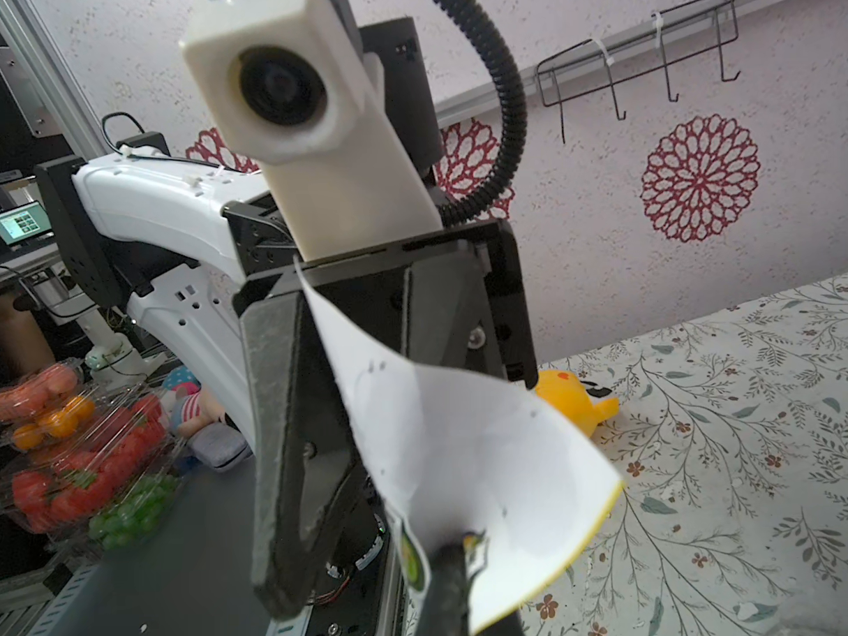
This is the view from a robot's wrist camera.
(1) How far away does the yellow duck toy sit from the point where this was shot in inches? Just the number.
Solution: 20.2
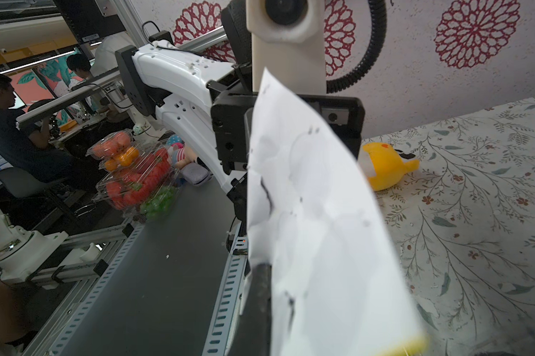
(2) How far away does the yellow plush toy sit from the point where this was shot in inches? Just the number.
Solution: 17.8
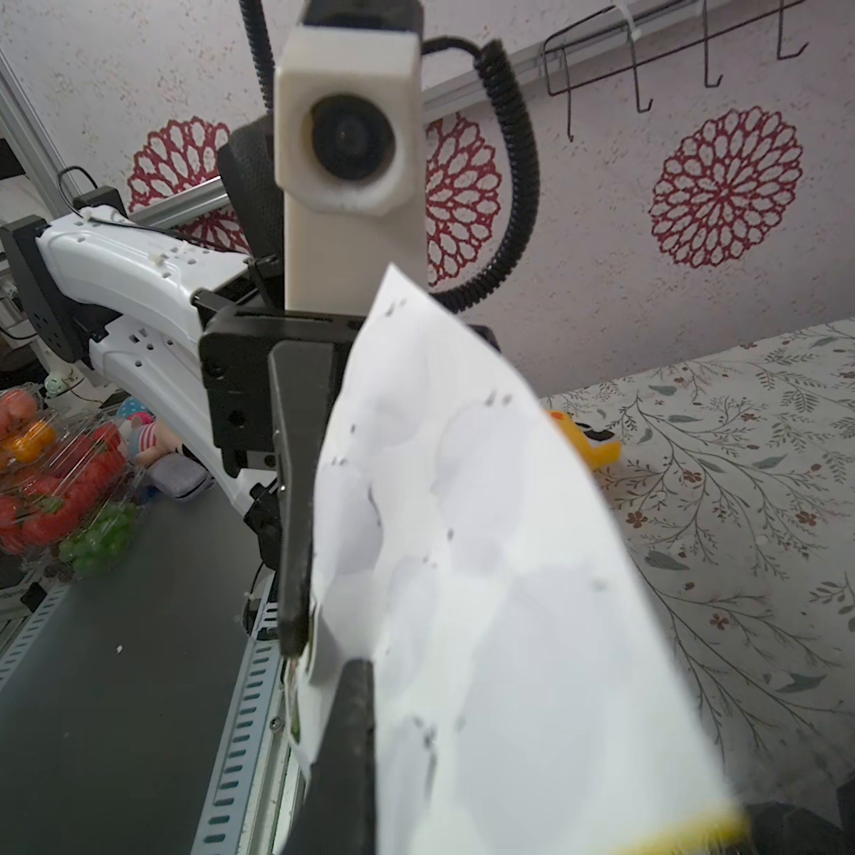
(3) How far away does the yellow plush toy at <601, 449> sit from the point where this was shot in inches? Just the number.
Solution: 18.3
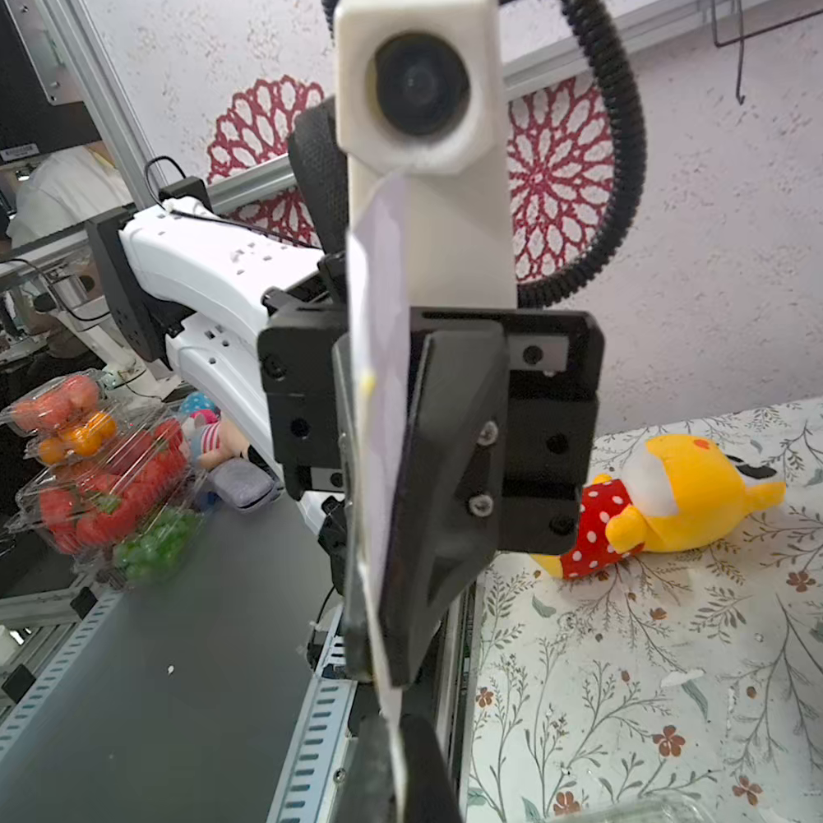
(4) How far away does the yellow toy sit from the point where this was shot in inches? Just the number.
Solution: 16.9
